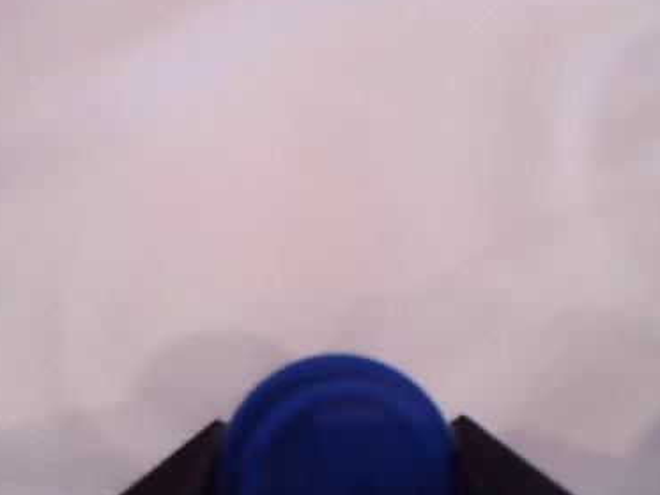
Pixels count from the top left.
Looking at this photo, what's the depth of the white cloth at (317, 137)?

18.9 centimeters.

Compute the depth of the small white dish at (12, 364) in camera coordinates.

Small white dish not visible.

